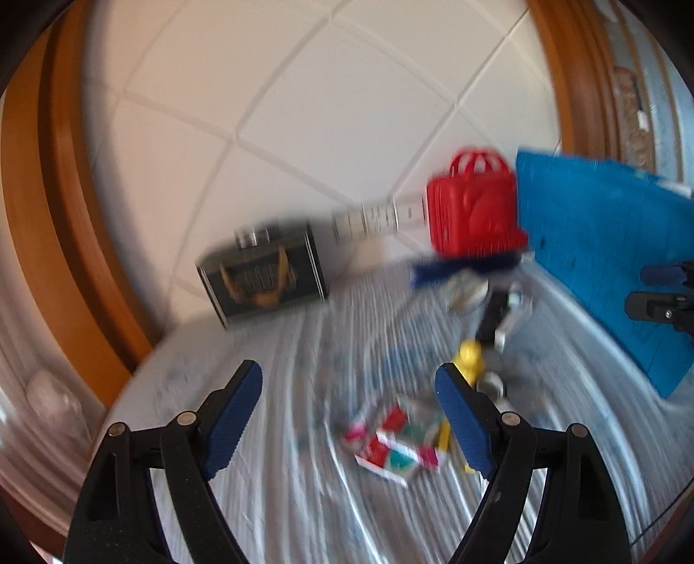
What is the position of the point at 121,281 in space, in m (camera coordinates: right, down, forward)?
(-0.599, -0.032, 0.522)

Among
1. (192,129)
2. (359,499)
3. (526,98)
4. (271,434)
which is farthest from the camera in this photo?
(526,98)

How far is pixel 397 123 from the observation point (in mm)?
545

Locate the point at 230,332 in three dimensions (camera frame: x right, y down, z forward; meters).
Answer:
(-0.266, 0.092, 0.574)

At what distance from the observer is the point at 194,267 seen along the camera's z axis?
2.023ft

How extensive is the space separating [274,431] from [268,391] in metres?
0.082

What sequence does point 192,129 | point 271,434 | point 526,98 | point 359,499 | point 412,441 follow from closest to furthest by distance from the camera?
point 359,499, point 412,441, point 271,434, point 192,129, point 526,98

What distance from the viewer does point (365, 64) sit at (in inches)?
18.04

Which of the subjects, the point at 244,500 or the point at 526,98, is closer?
the point at 244,500

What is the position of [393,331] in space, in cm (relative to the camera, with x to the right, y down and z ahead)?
(8.6, 7.0, 47.6)

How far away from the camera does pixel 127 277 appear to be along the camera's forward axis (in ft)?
1.890

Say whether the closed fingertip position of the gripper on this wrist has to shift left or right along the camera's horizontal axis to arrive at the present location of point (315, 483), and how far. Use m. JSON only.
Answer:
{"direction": "left", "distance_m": 0.036}

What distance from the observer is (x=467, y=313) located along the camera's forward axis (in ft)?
1.548

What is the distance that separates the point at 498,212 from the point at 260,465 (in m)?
0.675

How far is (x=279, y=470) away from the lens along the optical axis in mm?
281

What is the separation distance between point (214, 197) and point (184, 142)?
6.47 inches

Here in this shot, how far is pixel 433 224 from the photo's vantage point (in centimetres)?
62.0

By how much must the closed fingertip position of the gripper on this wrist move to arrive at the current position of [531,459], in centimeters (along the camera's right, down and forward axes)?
(5.1, 1.0, -8.2)

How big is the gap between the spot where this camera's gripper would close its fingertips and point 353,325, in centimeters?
38.6

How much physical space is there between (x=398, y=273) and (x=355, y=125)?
15.00 inches

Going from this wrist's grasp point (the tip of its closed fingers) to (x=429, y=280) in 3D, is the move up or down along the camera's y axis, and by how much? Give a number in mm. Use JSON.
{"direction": "up", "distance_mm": 63}

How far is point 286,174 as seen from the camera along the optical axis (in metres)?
0.563

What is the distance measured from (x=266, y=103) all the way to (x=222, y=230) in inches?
12.74

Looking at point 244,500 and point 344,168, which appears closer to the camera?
point 244,500

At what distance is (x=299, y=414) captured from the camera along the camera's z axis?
0.358 meters

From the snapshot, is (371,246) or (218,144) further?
(371,246)

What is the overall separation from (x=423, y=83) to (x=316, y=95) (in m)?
0.277
